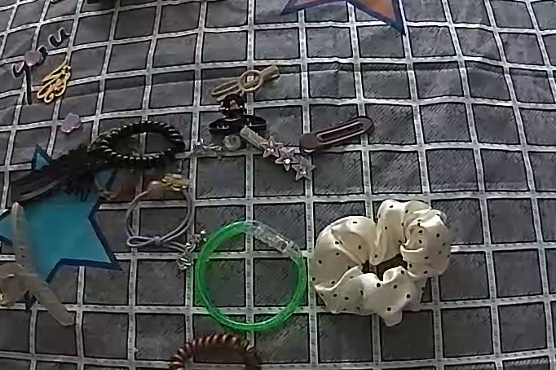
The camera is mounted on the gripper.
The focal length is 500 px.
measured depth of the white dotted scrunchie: 331mm
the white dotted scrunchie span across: 87mm
